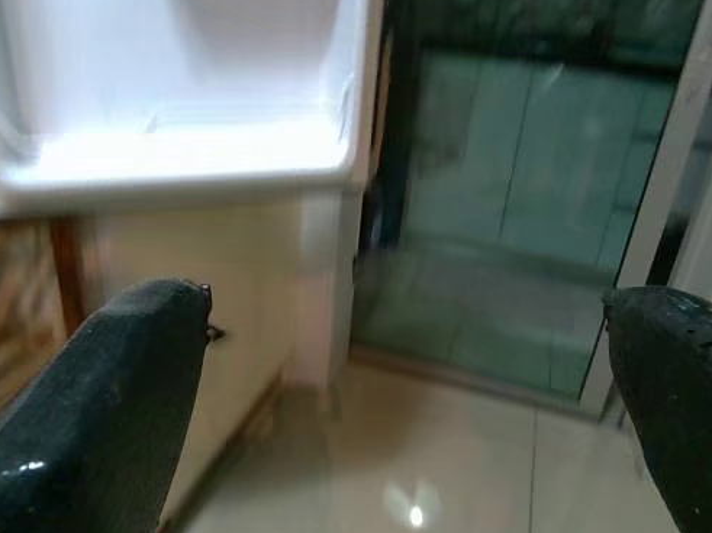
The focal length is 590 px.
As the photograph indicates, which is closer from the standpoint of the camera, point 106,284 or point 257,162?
point 257,162

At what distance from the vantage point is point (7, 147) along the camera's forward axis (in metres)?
0.460

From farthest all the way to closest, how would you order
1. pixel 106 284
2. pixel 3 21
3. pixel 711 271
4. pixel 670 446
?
pixel 711 271
pixel 106 284
pixel 3 21
pixel 670 446

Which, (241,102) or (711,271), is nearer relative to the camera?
(241,102)

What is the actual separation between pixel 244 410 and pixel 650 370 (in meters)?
1.009

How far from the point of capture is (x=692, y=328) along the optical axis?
0.253 feet

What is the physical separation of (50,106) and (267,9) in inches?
7.48

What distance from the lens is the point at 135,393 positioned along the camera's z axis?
0.227 feet

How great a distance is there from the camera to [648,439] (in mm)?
89

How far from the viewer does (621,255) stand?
3.687 feet

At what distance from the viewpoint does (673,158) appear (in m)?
0.988

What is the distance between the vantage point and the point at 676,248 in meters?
1.040

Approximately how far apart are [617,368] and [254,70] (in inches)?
17.45

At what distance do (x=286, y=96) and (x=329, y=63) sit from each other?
0.153 feet

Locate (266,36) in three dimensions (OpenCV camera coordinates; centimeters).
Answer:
(-7.4, -18.9, 47.2)

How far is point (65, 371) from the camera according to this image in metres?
0.066

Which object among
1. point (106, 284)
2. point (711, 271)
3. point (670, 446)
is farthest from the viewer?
point (711, 271)

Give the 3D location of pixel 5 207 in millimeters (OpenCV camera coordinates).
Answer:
(-303, -51, 504)

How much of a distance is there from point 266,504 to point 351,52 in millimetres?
787

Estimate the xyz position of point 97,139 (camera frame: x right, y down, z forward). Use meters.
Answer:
(-0.213, -0.105, 0.478)

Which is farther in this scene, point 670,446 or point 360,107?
point 360,107

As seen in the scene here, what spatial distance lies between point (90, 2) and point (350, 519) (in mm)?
848

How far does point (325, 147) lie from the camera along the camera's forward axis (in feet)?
1.668
